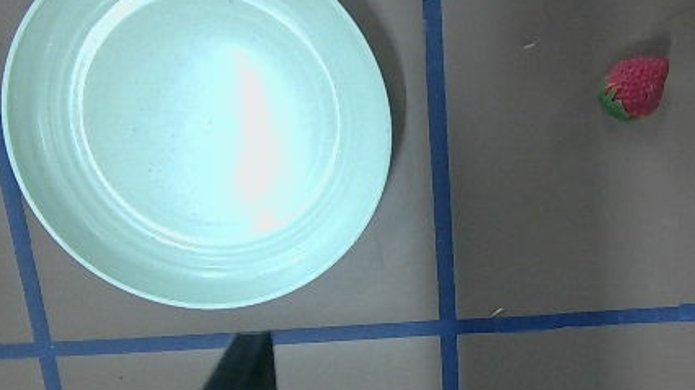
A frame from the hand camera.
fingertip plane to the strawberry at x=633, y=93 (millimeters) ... 245
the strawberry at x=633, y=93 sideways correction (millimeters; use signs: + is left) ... -78
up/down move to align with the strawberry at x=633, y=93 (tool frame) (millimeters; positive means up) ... 24
